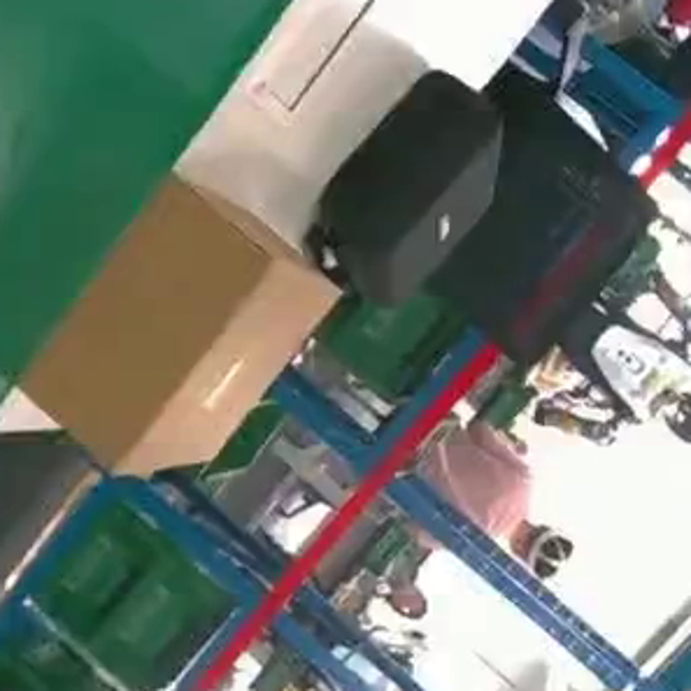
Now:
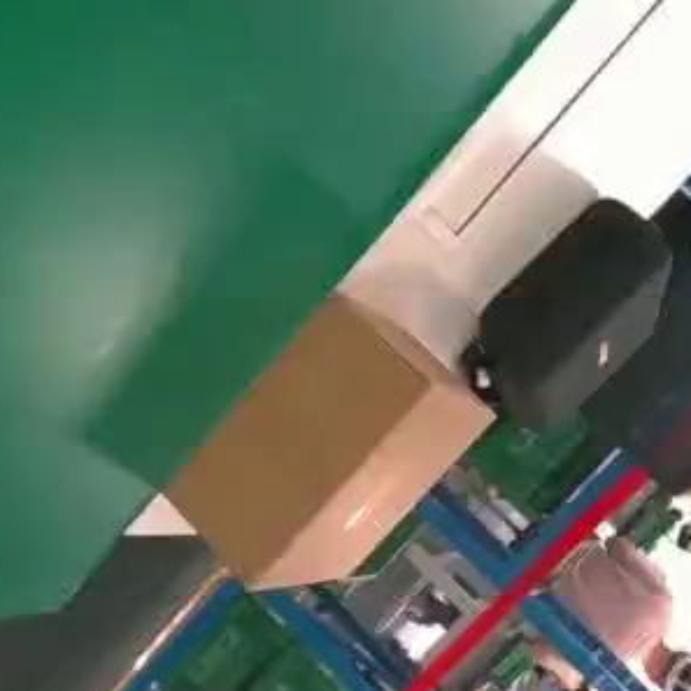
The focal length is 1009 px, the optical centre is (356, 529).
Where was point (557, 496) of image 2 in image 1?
[415, 379]
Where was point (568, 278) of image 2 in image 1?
[405, 152]
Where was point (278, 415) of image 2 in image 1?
[127, 300]
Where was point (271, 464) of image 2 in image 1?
[125, 349]
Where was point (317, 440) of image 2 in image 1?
[169, 322]
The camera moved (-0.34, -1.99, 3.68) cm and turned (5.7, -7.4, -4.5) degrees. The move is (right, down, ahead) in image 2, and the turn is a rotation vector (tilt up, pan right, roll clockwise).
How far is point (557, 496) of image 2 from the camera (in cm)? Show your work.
Same point in image 1: (415, 379)
Lens distortion: small
Without the rotation = (415, 379) rotated by (-5.7, 7.4, 4.5) degrees = (554, 489)
Parallax in y = 489 - 496 = -7 px, too small to triangulate
Depth by eye: about 258.2 cm
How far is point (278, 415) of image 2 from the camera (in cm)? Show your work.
Same point in image 1: (127, 300)
Lens distortion: small
Without the rotation = (127, 300) rotated by (-5.7, 7.4, 4.5) degrees = (278, 395)
Parallax in y = 395 - 415 = -20 px
Pixels from centre = 395 - 529 = -134 px
Depth = (focal length * move down - pixels from centre * move ahead) / parallax = (1009 * (-1.99) - (-134) * 3.68) / (-20) = (-2007.91 - (-493.12)) / (-20) = -1514.79 / (-20) = 75.7 cm
